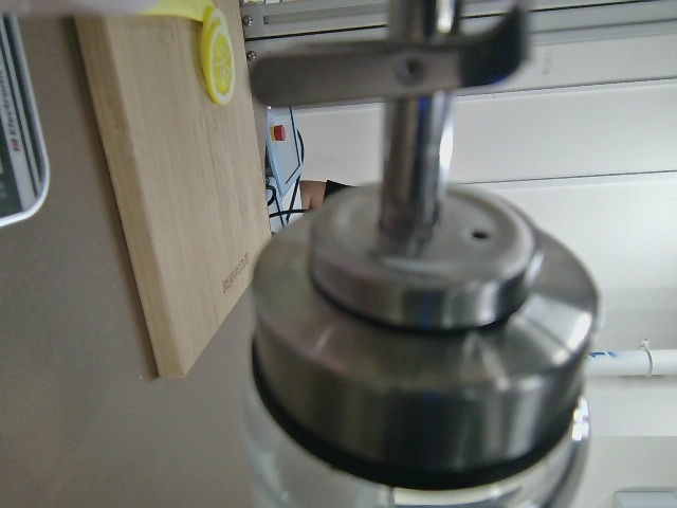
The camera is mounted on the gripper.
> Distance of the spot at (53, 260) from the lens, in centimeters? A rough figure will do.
22 cm
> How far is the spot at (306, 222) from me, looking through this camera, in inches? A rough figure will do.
8 in
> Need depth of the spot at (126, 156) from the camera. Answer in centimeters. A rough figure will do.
26 cm
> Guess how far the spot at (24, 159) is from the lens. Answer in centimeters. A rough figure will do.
18 cm
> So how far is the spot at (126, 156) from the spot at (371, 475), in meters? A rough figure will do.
0.20 m
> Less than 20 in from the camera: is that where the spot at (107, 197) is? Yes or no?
yes
